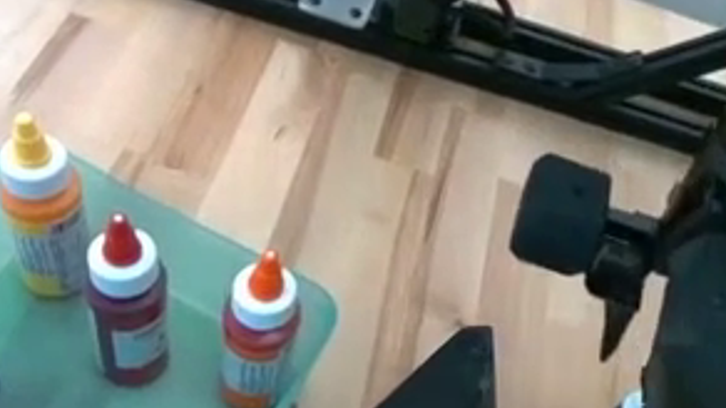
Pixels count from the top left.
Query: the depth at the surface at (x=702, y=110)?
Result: Estimated at 0.623 m.
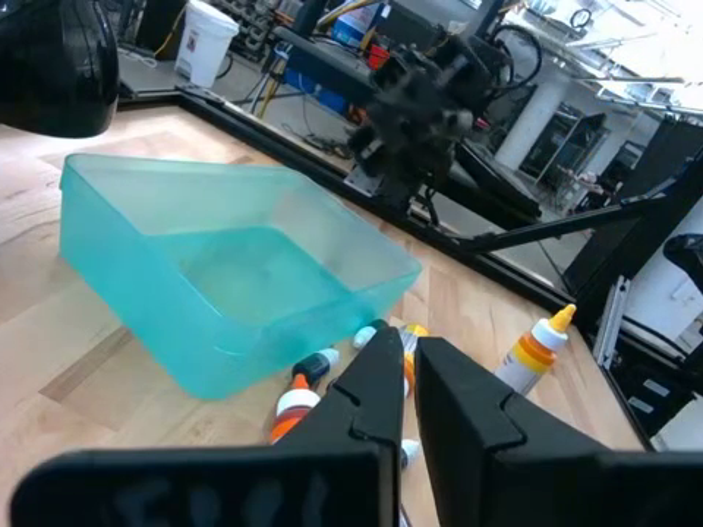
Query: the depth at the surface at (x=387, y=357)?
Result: Estimated at 0.088 m.
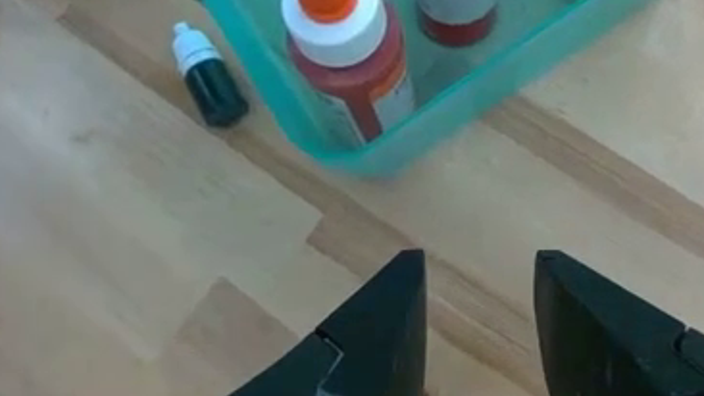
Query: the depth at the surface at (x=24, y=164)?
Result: Estimated at 0.285 m.
